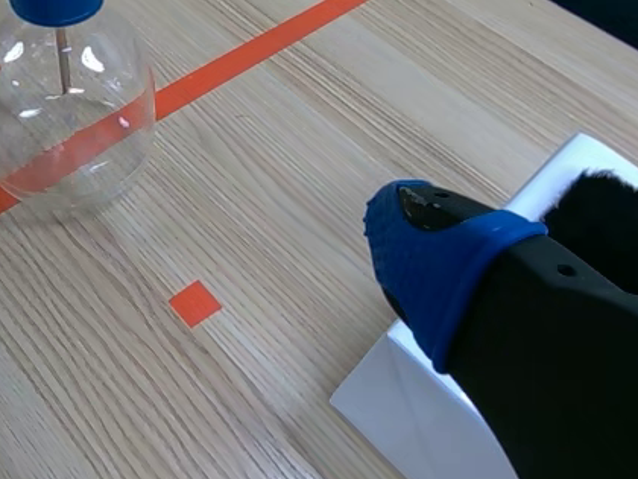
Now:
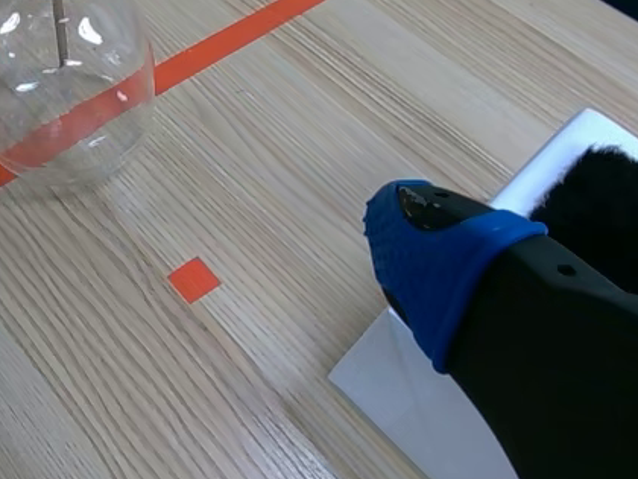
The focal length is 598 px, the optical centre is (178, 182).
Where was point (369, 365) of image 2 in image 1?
[369, 389]
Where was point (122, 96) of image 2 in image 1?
[124, 122]
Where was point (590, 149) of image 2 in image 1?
[584, 174]
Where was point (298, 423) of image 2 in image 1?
[299, 447]
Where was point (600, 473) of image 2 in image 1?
on the gripper
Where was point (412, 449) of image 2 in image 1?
[413, 473]
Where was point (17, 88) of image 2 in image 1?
[20, 115]
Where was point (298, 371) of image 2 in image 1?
[299, 395]
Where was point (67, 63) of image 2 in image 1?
[70, 90]
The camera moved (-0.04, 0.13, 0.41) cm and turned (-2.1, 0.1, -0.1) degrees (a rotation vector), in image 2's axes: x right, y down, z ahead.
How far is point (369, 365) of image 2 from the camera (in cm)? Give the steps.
Match in image 1: (369, 389)
Lens distortion: small
Without the rotation = (369, 389) rotated by (2.1, -0.1, 0.1) degrees = (365, 365)
Shift in x = 365 - 369 = -4 px, too small to triangulate
Depth by eye ≈ 23.6 cm
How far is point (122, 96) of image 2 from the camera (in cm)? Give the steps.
Match in image 1: (124, 122)
Lens distortion: small
Without the rotation = (124, 122) rotated by (2.1, -0.1, 0.1) degrees = (123, 100)
Shift in y = 100 - 96 = 4 px, too small to triangulate
Depth by eye ≈ 27.7 cm
